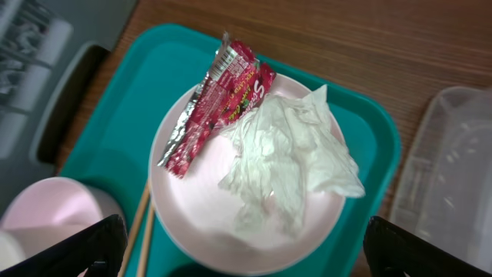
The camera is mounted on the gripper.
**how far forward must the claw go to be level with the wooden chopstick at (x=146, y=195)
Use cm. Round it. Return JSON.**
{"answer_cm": 14}

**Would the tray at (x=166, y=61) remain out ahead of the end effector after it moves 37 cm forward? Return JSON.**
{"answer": false}

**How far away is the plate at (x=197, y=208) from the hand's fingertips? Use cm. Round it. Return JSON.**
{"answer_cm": 16}

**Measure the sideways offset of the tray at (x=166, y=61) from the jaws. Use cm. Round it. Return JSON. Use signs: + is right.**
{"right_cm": -9}

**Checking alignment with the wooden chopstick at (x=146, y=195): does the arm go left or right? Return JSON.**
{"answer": "left"}

